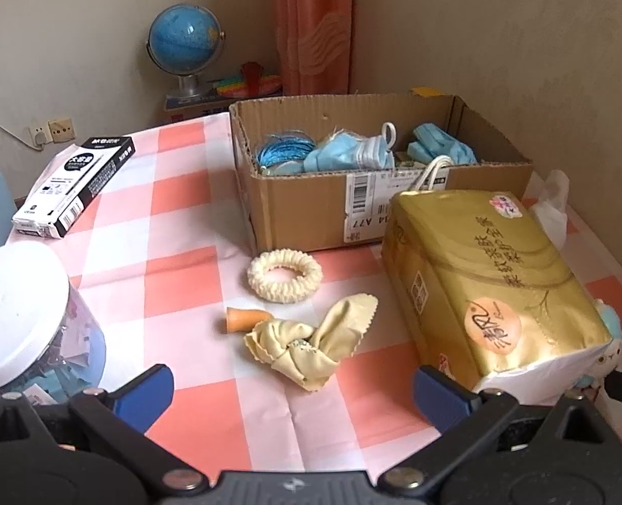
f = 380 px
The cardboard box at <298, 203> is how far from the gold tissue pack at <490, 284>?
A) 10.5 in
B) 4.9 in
B

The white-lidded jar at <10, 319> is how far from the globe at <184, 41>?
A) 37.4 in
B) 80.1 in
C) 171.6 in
A

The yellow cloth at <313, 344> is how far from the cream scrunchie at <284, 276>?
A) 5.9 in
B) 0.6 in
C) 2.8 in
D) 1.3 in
C

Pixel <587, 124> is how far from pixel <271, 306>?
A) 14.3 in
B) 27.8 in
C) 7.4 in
A

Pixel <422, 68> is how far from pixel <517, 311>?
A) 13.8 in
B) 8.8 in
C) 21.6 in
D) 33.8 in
C

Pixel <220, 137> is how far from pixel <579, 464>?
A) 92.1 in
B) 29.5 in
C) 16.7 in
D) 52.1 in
C

